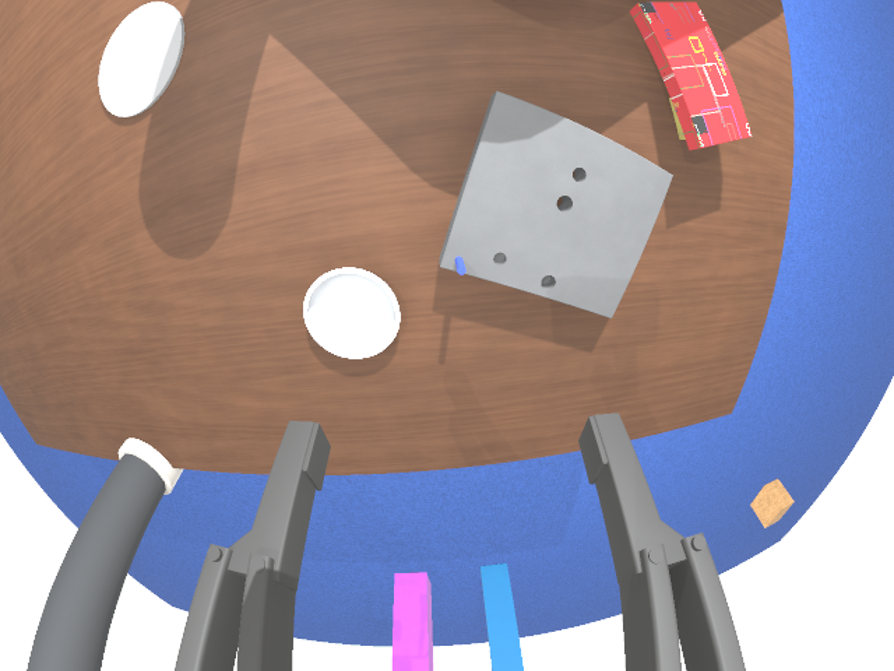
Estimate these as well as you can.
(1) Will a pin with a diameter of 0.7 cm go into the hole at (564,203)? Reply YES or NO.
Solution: YES
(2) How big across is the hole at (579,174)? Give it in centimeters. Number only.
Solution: 0.9
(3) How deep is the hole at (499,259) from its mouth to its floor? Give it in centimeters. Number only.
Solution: 0.5
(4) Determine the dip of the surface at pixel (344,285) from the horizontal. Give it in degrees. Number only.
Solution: 2
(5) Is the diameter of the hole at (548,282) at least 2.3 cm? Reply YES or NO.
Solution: NO
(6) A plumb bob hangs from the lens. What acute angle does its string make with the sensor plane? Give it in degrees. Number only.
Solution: 61
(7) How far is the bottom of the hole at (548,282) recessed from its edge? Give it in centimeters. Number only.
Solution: 1.1
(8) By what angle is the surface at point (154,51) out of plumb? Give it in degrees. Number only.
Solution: 90
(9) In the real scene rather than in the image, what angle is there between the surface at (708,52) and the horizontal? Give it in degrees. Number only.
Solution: 10
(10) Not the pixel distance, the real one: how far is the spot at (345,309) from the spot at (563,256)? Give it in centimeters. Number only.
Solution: 15.4
